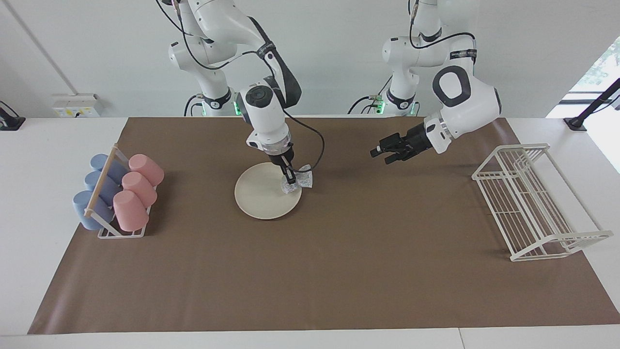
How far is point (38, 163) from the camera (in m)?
1.078
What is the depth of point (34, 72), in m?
1.718
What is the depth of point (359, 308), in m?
0.820
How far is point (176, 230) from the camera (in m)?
0.943
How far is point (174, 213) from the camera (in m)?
0.977
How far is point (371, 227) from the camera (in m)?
0.963
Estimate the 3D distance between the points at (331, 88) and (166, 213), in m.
1.305
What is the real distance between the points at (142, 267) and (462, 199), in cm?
104.4
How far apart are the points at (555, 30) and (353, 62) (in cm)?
111.9
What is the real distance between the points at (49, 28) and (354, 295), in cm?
193.7
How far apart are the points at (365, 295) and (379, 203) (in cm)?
31.0
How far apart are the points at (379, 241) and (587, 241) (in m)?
0.548
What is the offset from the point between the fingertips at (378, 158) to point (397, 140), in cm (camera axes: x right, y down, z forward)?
2.9, -4.4, -10.4
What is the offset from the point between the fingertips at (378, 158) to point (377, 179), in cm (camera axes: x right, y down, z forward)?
3.3, 6.5, 16.6
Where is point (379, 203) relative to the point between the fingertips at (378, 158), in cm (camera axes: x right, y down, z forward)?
2.8, 14.8, 10.6
